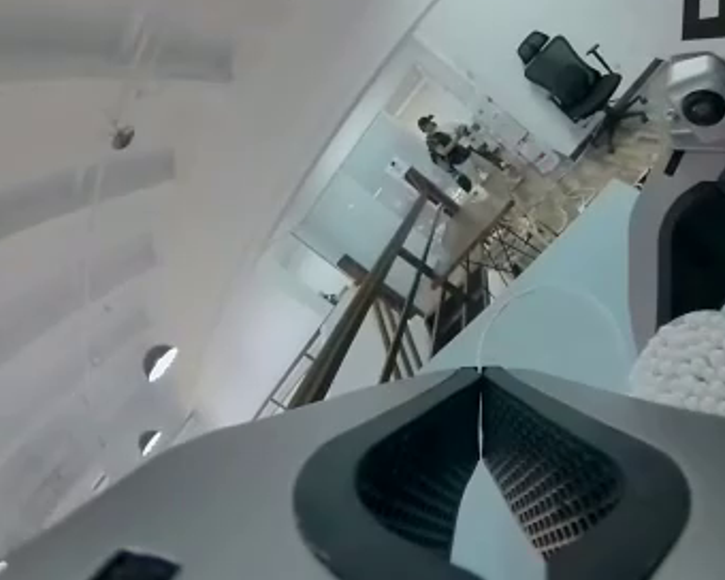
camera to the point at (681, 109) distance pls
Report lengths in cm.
Approximately 6 cm
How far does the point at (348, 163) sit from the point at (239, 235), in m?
Approximately 1.95 m
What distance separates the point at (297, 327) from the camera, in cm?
Approximately 481 cm
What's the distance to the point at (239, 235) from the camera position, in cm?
Approximately 418 cm
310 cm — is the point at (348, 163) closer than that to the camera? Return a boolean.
False
